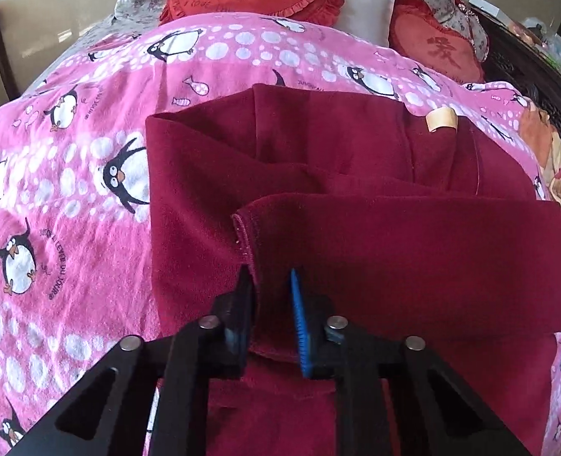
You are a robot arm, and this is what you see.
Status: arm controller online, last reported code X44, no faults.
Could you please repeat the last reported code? X44
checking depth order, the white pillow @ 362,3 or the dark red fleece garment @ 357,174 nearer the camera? dark red fleece garment
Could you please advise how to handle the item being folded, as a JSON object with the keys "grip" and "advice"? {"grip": "gentle pinch on the fabric edge", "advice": "Lift the edge slowly, lay it over smoothly, and avoid catching the bedding underneath."}
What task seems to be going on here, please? Folding a garment on a bed
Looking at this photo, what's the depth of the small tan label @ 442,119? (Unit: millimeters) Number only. 156
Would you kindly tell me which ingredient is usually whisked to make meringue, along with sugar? Egg whites
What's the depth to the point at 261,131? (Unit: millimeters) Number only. 142
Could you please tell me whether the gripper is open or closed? Open
